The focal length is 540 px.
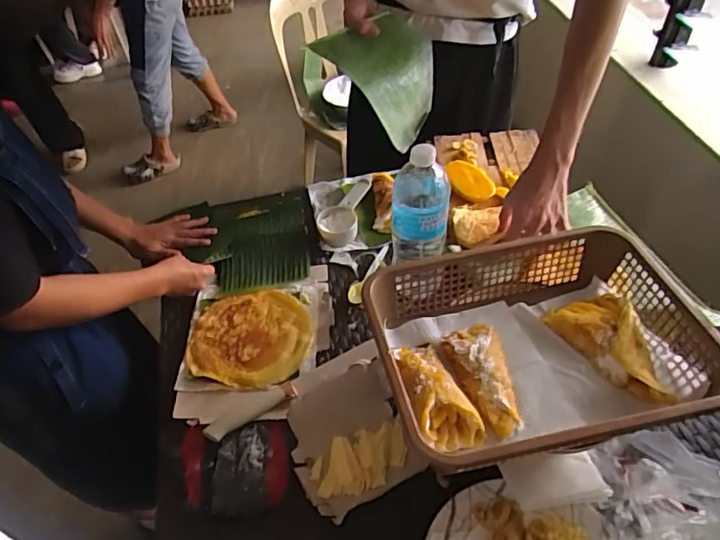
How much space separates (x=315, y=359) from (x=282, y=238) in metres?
0.264

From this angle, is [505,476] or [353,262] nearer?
[505,476]

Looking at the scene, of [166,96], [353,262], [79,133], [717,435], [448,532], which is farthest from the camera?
[79,133]

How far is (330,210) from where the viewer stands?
3.171 ft

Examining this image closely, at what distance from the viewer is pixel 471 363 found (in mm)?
655

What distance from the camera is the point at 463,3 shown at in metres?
1.001

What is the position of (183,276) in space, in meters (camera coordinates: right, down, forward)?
(-0.276, 0.010, 0.820)

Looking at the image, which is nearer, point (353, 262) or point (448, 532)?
point (448, 532)

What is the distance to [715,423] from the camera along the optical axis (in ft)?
2.393

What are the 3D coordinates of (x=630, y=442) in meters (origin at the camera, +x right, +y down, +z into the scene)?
(0.323, 0.207, 0.672)

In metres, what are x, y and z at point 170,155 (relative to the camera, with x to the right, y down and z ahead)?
(-0.866, -0.522, 2.393)

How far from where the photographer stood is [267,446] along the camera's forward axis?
695 mm

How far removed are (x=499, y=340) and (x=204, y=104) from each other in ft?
7.706

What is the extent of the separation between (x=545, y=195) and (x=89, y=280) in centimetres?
64.7

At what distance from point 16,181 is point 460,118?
82.3cm

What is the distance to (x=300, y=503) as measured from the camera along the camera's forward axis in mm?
644

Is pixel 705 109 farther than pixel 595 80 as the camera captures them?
Yes

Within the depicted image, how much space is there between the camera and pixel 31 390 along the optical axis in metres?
0.685

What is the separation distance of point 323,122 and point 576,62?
1157mm

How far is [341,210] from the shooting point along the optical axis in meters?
0.964

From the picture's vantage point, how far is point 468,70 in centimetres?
106.5

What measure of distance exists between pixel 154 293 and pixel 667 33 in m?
1.550

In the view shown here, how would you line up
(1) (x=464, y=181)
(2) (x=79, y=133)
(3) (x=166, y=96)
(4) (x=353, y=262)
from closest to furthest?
(4) (x=353, y=262) < (1) (x=464, y=181) < (3) (x=166, y=96) < (2) (x=79, y=133)
